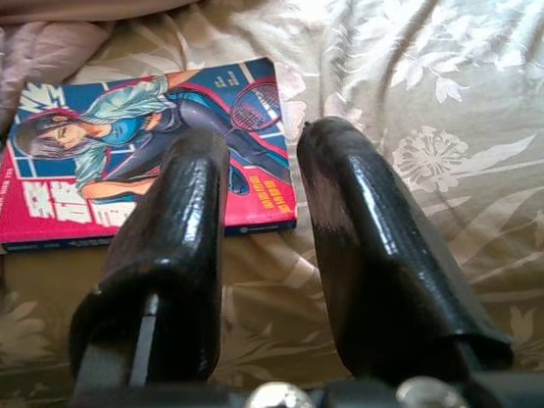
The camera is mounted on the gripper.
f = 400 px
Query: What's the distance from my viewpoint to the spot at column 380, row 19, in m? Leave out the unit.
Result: 0.394
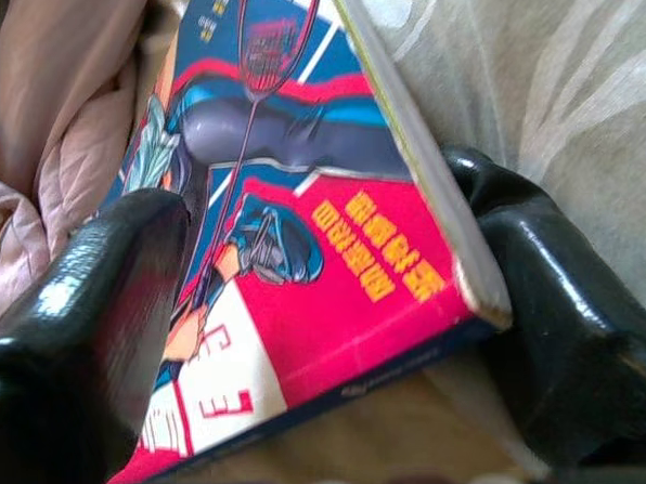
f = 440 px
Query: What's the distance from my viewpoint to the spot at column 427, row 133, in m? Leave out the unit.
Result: 0.075
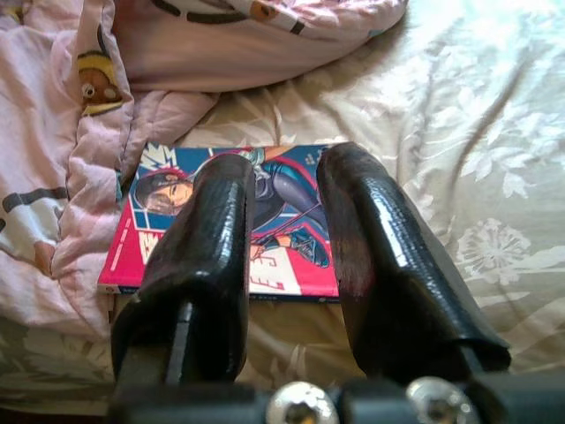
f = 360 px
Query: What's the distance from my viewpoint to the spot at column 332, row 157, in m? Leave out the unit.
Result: 0.095
